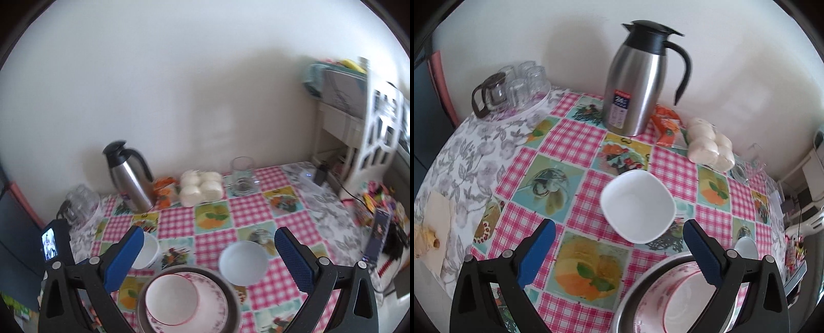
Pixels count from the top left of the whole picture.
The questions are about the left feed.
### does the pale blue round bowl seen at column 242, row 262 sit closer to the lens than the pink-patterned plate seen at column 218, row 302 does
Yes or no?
no

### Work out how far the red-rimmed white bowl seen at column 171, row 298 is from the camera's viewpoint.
~25.7 cm

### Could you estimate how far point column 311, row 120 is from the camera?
~54.6 cm

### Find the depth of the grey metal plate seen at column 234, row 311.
~22.9 cm

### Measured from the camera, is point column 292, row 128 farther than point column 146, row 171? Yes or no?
yes

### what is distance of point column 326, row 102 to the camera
~42.3 cm

